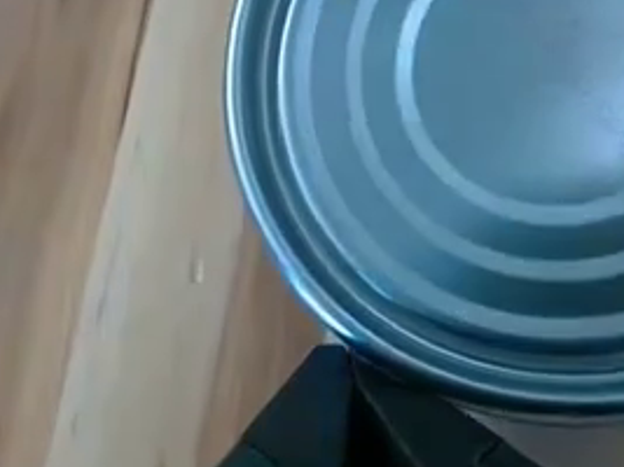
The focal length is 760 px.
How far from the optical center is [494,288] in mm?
98

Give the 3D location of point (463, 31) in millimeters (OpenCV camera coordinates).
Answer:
(21, -28, 106)

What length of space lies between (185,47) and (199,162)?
0.028 metres

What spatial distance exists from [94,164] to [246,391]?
0.186 ft

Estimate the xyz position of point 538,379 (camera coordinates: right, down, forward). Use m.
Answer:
(0.028, 0.018, 0.093)

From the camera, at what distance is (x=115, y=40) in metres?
0.163

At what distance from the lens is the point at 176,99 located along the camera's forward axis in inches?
6.08

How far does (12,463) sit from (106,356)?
0.024 meters

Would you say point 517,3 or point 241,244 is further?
point 241,244

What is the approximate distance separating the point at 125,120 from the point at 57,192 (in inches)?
0.79

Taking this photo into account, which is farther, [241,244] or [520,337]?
[241,244]

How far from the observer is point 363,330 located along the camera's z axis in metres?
0.099

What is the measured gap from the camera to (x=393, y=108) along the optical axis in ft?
0.349

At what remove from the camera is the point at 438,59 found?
0.107 meters

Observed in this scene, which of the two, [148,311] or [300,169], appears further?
[148,311]

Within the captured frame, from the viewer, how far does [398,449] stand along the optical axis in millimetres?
76

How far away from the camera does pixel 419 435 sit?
0.249 ft

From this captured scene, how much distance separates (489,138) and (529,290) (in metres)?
0.021

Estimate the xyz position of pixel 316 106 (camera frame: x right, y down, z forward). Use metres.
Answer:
(0.001, -0.018, 0.108)

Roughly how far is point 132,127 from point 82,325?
4.2 cm

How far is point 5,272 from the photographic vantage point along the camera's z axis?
0.469 ft
